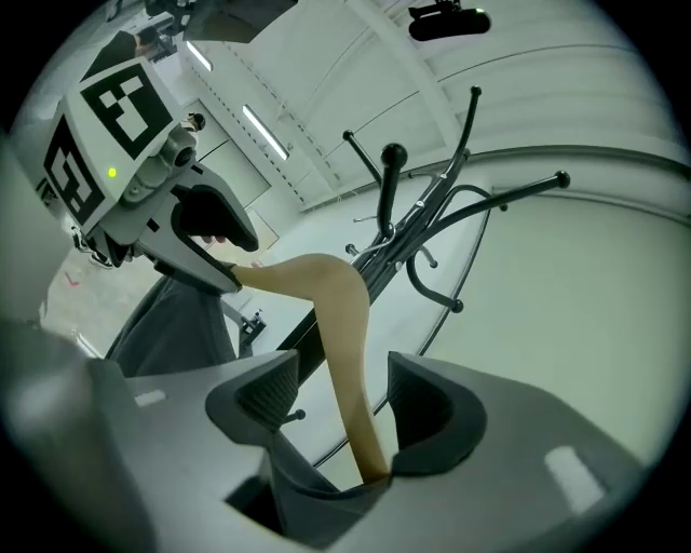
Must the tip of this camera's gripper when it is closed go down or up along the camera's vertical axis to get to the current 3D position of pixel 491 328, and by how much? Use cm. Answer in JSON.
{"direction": "down", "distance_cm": 15.2}

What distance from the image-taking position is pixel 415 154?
125.3cm

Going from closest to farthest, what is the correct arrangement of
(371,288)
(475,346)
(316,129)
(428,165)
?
(371,288) < (475,346) < (428,165) < (316,129)

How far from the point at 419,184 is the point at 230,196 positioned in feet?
4.914

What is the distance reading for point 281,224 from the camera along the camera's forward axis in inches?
149.17

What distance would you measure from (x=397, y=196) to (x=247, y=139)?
13.741 ft

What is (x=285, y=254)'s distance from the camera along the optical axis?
2.199 meters

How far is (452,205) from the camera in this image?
2.541 feet

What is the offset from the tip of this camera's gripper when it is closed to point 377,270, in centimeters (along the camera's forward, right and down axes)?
(9.1, 4.8, -5.6)

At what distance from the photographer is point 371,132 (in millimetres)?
1423

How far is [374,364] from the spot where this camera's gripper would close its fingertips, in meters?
0.478

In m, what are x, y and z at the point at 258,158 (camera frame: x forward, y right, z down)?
(3.234, -2.100, -2.818)

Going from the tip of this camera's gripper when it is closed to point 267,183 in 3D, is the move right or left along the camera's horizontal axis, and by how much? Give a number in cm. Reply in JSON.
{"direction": "left", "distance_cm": 191.2}

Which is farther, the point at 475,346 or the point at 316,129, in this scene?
the point at 316,129

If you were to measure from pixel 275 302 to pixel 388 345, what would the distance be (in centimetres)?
98.0

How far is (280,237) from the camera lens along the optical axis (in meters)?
3.673

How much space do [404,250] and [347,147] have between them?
2.256 metres

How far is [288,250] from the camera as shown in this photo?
2279 mm

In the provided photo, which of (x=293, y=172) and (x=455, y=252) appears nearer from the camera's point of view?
(x=455, y=252)

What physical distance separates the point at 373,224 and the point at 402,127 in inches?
41.36

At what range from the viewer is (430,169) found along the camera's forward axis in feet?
4.200

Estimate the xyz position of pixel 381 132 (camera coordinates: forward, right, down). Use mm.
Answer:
(1358, 389, -1463)

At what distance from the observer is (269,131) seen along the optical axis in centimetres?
192.2

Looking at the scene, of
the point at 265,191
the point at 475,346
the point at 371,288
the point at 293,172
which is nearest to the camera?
the point at 371,288

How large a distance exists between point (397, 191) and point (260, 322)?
5.191 ft

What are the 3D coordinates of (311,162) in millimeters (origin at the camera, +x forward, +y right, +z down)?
(2186, -500, -1690)

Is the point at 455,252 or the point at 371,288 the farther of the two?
the point at 455,252
